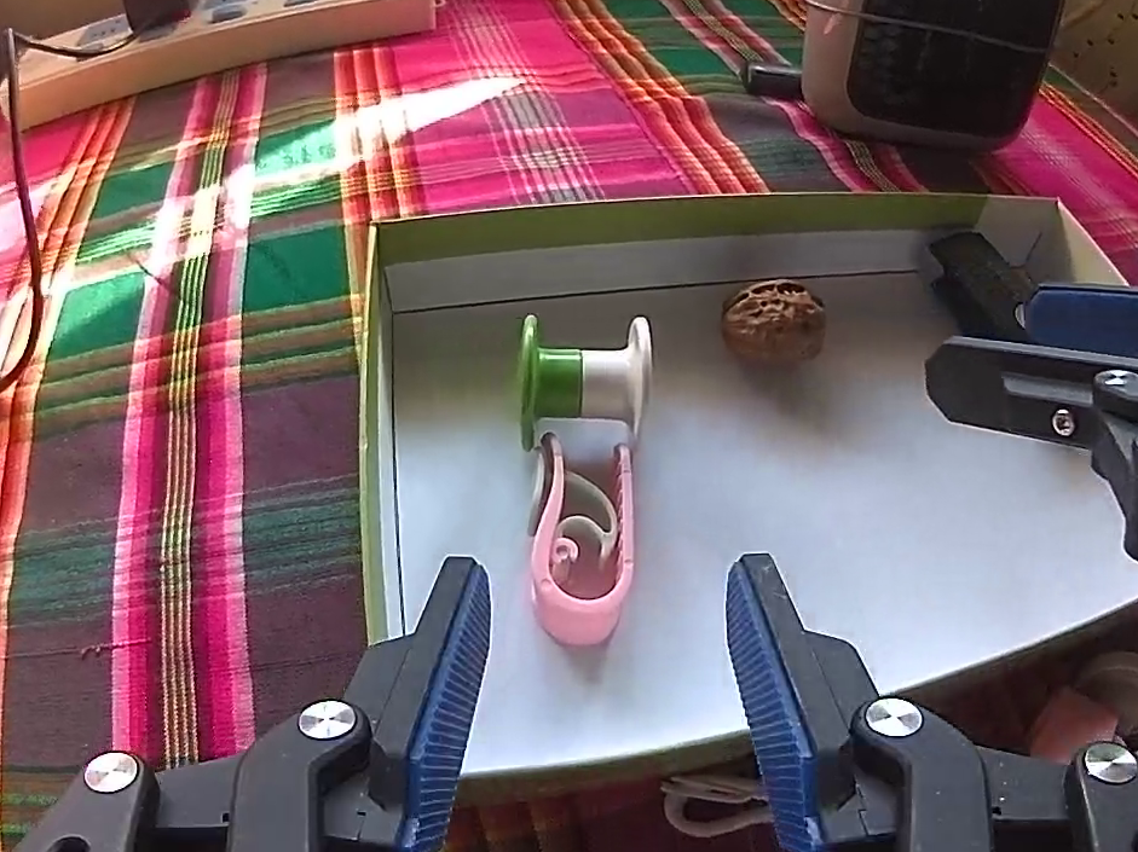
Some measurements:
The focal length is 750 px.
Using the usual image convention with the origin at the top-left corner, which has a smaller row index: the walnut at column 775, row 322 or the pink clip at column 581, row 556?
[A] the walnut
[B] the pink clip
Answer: [A] the walnut
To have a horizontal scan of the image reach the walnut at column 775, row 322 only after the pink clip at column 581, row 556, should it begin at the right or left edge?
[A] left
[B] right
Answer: [A] left
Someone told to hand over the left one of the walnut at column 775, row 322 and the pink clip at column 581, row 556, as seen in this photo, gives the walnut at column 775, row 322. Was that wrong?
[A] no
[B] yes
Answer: [B] yes
